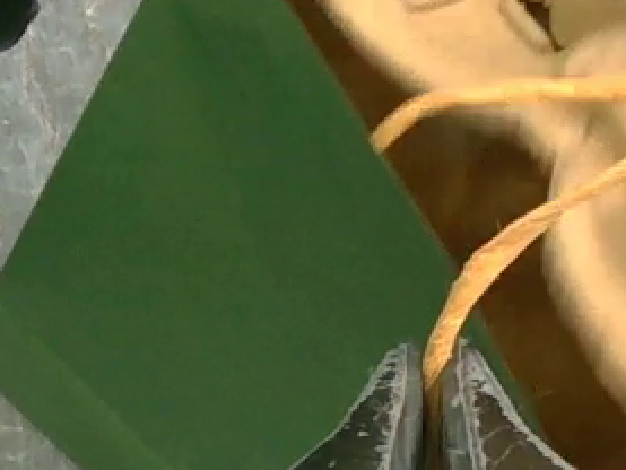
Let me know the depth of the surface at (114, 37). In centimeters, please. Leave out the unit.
54.2

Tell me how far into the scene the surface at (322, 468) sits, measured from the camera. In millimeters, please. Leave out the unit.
96

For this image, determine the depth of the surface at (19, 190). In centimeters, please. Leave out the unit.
46.1

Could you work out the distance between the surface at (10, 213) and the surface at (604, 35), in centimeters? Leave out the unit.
30.3

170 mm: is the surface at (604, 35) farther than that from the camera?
Yes

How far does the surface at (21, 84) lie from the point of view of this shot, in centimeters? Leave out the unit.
49.1

